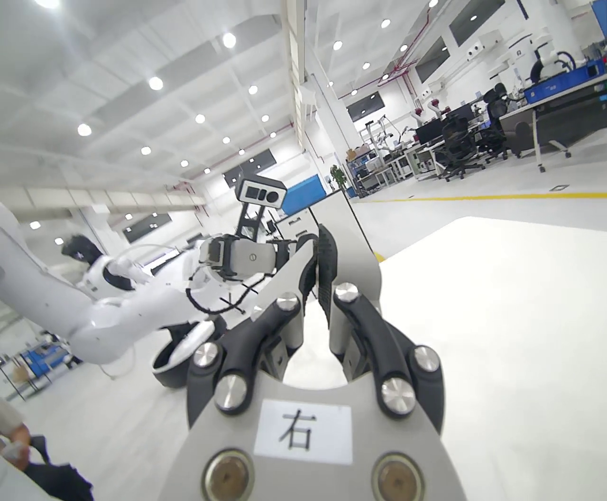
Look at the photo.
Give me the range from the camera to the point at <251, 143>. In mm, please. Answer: about 6451 mm
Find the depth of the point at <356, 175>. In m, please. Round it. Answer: about 6.09 m
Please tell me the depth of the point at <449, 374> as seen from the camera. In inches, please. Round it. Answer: about 10 in
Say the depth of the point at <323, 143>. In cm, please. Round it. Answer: about 633 cm
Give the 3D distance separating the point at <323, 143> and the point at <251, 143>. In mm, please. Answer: about 2080 mm
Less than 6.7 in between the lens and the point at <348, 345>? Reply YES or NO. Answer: YES
